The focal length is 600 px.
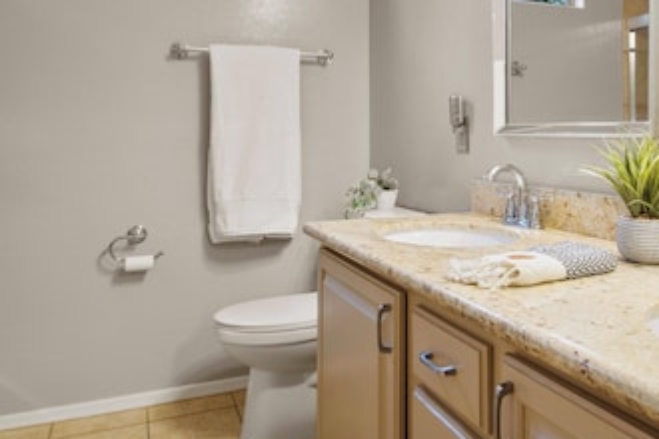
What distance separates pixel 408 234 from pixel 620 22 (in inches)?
30.2

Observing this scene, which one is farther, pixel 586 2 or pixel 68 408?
pixel 68 408

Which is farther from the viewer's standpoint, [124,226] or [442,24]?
[124,226]

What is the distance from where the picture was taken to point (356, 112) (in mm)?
2788

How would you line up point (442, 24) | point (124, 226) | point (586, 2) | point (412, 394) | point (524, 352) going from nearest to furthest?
point (524, 352) → point (412, 394) → point (586, 2) → point (442, 24) → point (124, 226)

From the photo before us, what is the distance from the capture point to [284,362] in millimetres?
2163

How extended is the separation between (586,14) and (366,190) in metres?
1.21

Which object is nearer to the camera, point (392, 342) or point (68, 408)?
point (392, 342)

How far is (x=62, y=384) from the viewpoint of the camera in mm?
2560

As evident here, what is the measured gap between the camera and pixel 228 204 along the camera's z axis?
2.59 metres

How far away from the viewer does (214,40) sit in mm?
2569

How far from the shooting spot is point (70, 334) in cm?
255

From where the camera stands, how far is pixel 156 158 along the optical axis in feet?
8.44

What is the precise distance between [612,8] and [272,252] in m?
1.81

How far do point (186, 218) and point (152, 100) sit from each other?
19.8 inches

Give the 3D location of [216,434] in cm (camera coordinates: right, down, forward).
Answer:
(-39, 77, 237)

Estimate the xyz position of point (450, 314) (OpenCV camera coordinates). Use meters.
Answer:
(0.21, 0.16, 1.02)

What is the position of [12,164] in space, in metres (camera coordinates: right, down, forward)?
(-1.16, -0.22, 2.42)

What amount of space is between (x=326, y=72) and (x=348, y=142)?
1.11 ft

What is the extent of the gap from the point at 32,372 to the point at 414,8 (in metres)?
2.02

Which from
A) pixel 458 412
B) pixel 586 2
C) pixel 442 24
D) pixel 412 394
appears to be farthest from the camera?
pixel 442 24

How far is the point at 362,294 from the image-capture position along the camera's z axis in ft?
4.52

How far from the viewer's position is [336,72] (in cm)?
274
